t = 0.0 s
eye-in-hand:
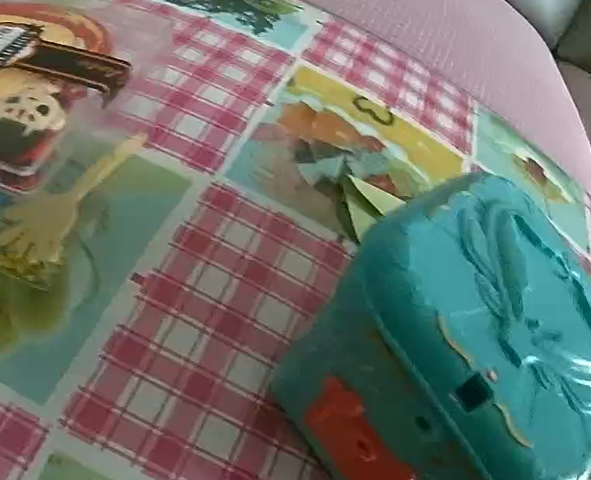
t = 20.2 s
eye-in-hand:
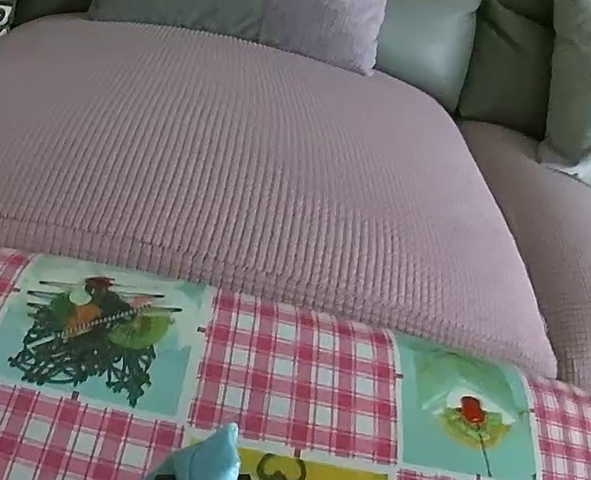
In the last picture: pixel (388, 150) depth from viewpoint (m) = 0.515
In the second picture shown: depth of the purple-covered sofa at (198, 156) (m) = 0.412
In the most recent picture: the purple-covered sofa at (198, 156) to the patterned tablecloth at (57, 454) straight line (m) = 0.282
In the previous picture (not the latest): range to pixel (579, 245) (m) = 0.306
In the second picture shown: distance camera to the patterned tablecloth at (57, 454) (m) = 0.194
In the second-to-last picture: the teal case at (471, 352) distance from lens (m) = 0.090
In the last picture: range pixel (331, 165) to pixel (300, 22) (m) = 0.286
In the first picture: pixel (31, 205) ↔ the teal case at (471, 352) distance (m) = 0.153
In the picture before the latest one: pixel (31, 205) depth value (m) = 0.159
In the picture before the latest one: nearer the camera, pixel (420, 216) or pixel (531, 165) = pixel (420, 216)
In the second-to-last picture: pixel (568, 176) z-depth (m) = 0.358
